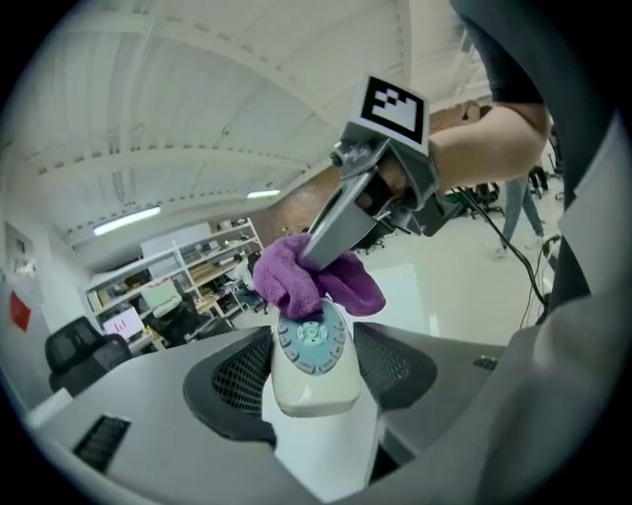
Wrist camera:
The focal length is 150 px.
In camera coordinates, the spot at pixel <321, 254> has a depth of 115 mm.
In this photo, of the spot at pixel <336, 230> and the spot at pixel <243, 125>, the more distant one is the spot at pixel <243, 125>.
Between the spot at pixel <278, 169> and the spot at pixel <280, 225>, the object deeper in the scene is the spot at pixel <280, 225>.
